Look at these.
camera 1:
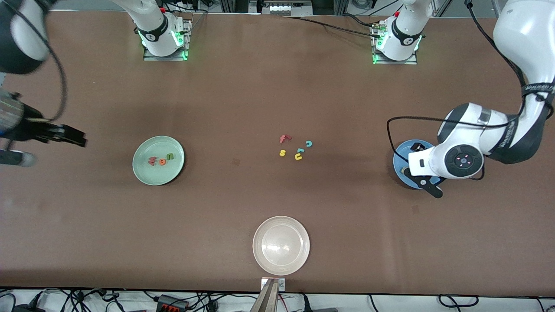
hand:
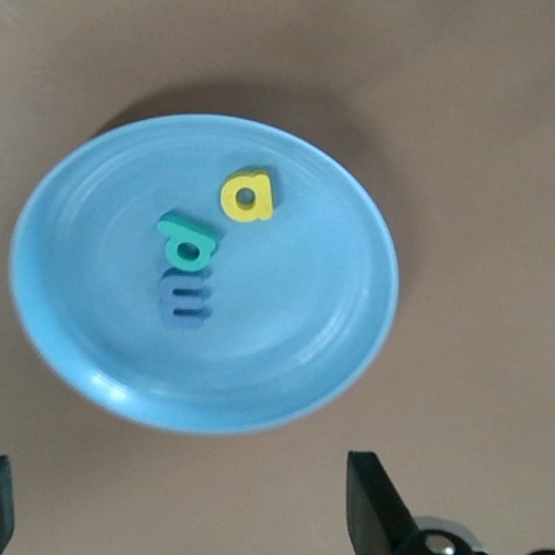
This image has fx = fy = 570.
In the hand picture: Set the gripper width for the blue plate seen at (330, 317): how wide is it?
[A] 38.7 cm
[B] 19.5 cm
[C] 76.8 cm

[B] 19.5 cm

